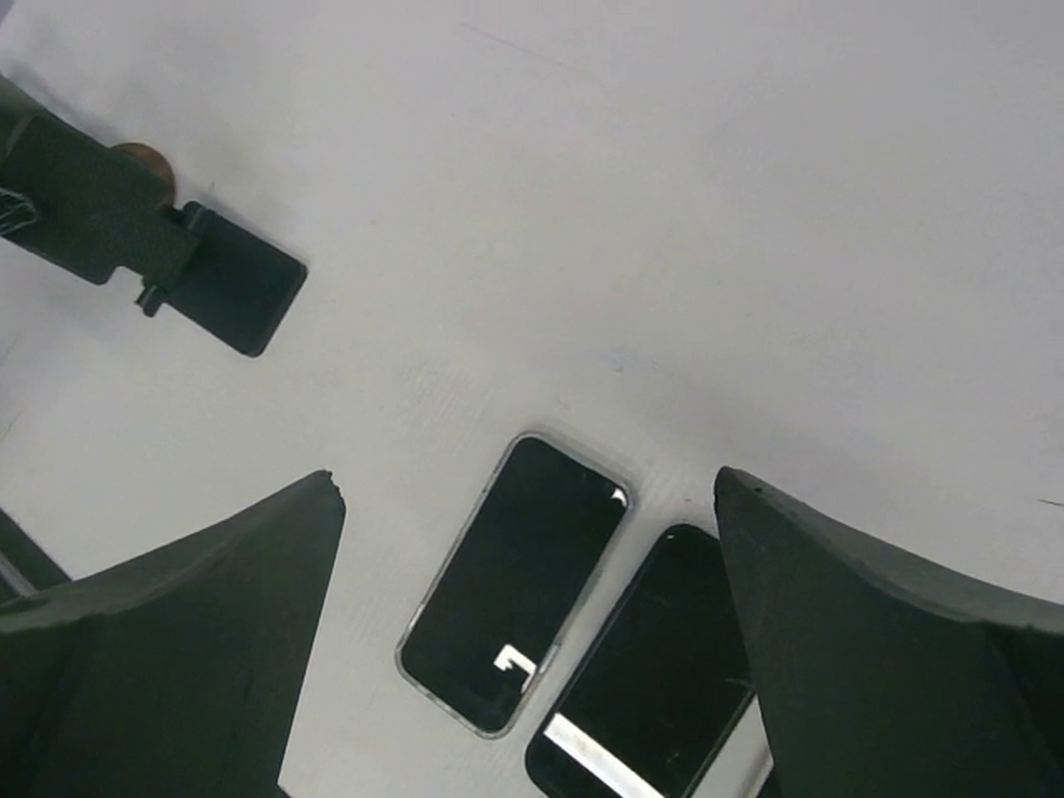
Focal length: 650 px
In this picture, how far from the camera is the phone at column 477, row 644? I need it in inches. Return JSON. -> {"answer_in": 13}
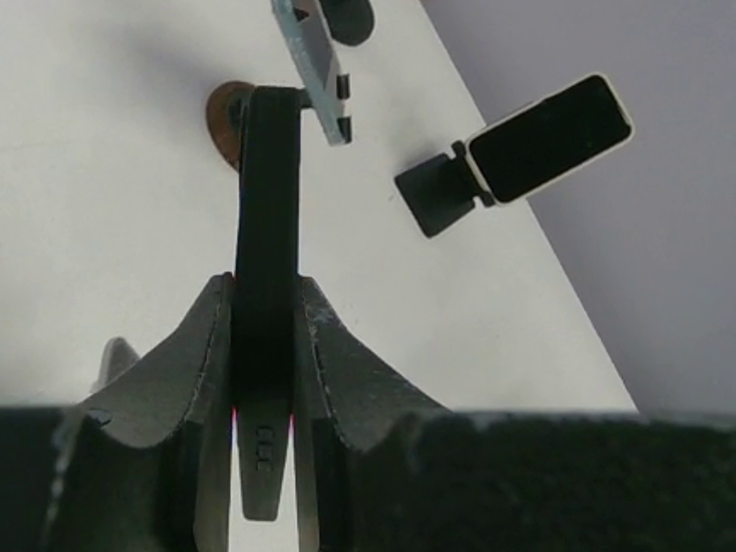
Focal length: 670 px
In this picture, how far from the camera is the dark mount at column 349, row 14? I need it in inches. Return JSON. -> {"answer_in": 28}
